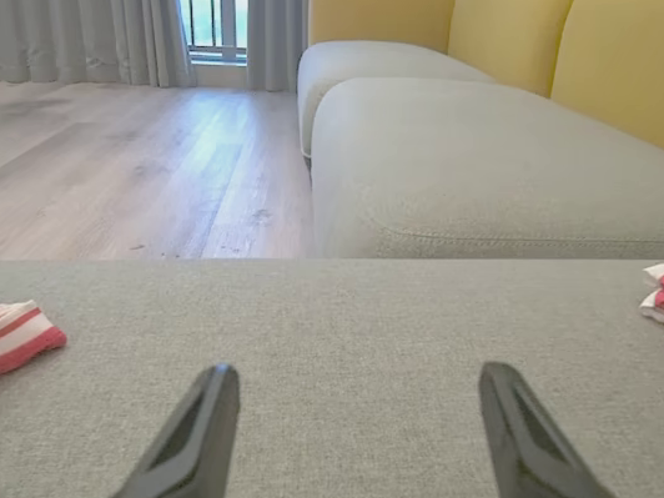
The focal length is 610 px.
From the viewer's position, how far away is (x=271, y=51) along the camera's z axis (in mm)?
3628

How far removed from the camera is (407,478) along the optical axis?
226 mm

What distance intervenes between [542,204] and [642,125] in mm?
643

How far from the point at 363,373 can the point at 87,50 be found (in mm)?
3731

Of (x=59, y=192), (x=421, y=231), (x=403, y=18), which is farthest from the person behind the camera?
(x=403, y=18)

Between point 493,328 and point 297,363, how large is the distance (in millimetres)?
114

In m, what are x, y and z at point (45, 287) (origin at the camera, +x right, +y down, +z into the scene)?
(-0.179, 0.025, 0.387)

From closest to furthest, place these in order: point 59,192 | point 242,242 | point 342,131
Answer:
point 342,131 → point 242,242 → point 59,192

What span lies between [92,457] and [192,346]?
0.088 metres

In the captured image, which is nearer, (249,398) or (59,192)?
(249,398)

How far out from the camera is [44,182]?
1866 mm

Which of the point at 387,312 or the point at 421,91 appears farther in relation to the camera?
the point at 421,91

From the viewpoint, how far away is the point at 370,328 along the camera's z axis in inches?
13.10

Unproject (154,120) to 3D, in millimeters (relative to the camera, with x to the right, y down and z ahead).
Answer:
(-767, -549, 2767)

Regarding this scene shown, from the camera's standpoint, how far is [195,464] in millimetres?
77

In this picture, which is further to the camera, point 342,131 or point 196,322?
point 342,131

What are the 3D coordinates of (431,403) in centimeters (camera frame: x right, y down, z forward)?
(4.5, 7.0, 26.8)

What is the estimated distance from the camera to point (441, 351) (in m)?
0.312

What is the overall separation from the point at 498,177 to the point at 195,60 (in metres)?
3.329

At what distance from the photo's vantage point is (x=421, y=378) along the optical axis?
28.6cm

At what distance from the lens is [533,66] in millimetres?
1750

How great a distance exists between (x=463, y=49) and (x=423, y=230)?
204.9cm

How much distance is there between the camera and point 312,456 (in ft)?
0.776
